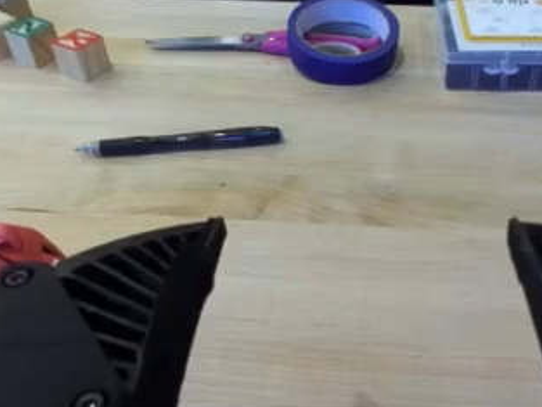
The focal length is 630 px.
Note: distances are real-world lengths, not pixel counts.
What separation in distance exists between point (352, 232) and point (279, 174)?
7.7 centimetres

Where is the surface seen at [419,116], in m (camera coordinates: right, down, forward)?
(0.116, -0.068, 0.482)

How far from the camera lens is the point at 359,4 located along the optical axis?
0.554 metres

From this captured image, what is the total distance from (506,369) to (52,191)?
313mm

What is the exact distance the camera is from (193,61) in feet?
1.864

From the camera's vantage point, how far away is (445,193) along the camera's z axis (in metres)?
0.417

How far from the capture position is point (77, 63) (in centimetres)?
54.2

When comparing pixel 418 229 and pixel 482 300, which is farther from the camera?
pixel 418 229

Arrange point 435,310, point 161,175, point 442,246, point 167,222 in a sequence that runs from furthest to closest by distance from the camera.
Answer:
point 161,175 > point 167,222 > point 442,246 > point 435,310

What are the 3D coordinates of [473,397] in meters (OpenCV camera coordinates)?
(0.100, 0.096, 0.308)

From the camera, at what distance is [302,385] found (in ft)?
1.065

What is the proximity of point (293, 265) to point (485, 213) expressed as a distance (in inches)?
5.13

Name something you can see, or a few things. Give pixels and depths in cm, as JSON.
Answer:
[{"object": "black pen", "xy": [182, 141], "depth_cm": 47.1}]

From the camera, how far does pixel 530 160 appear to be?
435mm

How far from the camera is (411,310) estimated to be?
350 mm

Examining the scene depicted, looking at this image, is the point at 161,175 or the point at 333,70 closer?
the point at 161,175

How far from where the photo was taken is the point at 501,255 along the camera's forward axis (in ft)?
1.222

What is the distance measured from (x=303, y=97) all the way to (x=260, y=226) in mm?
148
